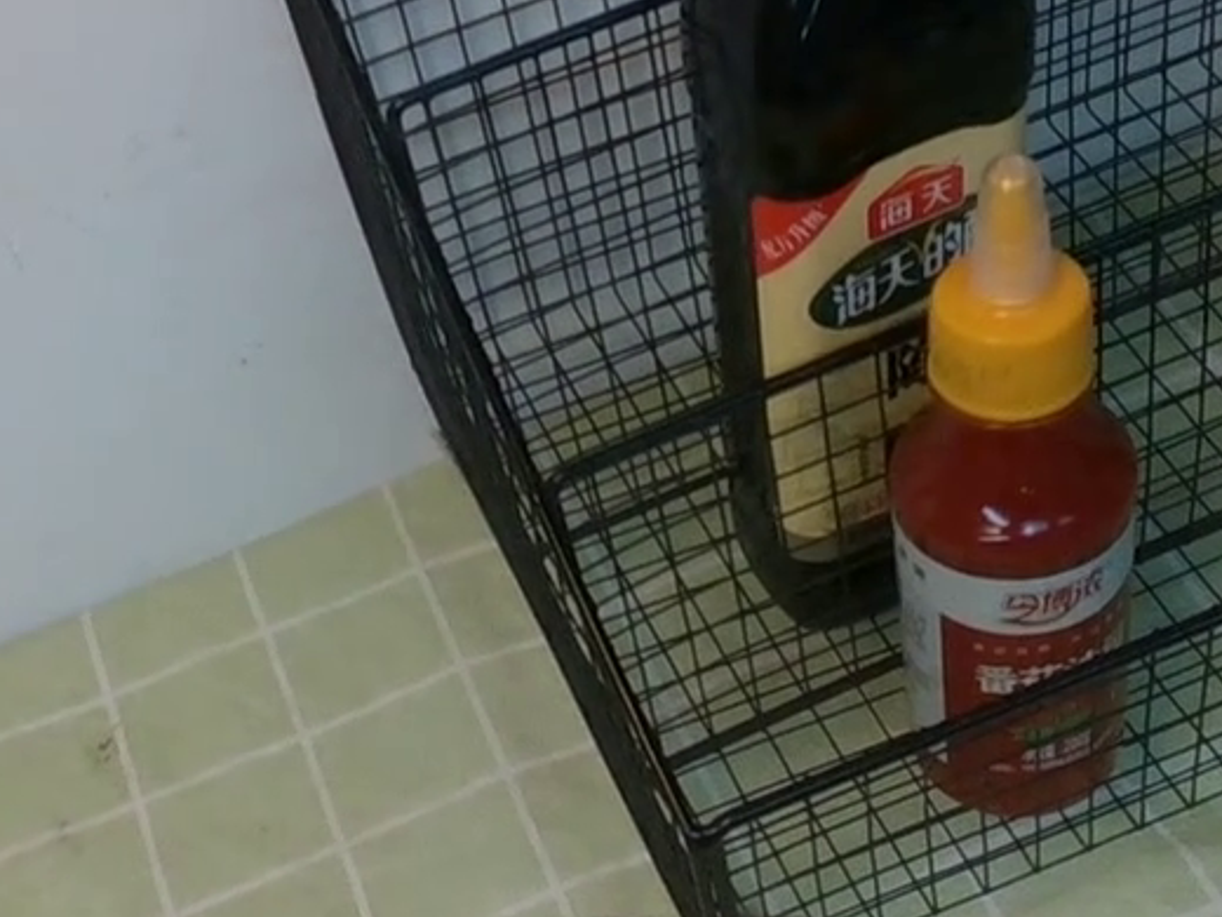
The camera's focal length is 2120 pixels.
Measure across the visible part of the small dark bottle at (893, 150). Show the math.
Physical size ≈ 6.5 cm
Edges: (701, 150), (1014, 150)
Size in the image = 1014 - 701 = 313 px
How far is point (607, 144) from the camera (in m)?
0.588
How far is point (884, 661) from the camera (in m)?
0.578
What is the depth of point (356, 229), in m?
0.580
